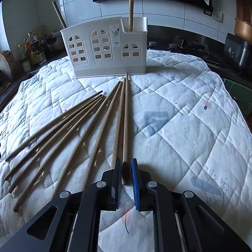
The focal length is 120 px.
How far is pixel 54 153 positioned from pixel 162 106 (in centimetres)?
18.2

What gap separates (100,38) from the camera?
19.8cm

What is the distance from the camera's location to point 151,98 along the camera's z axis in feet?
0.68

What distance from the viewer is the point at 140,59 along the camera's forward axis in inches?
9.33

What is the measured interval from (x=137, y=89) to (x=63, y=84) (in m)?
0.19

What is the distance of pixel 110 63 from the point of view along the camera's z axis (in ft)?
0.81

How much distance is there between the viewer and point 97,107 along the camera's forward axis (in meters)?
0.20

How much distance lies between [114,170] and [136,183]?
0.080ft

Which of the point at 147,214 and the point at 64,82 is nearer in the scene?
the point at 147,214

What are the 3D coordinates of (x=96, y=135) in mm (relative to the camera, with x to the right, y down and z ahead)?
(-40, 12, 161)

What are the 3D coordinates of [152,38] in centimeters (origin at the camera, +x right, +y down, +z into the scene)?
(20.6, -68.9, 73.3)

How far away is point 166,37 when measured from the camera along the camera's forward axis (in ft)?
2.33

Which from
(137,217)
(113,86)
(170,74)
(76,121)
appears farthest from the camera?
(170,74)

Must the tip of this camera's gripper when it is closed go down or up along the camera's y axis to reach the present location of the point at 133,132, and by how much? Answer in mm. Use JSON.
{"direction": "up", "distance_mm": 34}

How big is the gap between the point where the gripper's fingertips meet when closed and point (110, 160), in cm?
2.1

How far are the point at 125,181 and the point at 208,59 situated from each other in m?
0.71

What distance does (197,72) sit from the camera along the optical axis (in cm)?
27.9

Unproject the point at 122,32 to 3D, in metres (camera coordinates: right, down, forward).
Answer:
(-0.006, -0.189, 0.187)

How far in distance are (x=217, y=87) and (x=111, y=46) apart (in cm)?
27.3

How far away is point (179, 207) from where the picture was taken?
0.06 metres

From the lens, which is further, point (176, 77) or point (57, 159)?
point (176, 77)

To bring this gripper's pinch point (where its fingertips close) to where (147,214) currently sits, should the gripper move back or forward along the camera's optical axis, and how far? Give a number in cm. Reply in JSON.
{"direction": "back", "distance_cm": 3.3}

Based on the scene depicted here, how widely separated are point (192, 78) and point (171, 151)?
8.91 inches

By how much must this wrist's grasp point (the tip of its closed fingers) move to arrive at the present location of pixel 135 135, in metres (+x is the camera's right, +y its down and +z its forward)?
(0.013, -0.030, 0.030)

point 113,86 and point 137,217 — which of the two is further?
point 113,86

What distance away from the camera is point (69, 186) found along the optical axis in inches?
4.54

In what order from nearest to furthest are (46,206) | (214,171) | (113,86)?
(46,206) → (214,171) → (113,86)
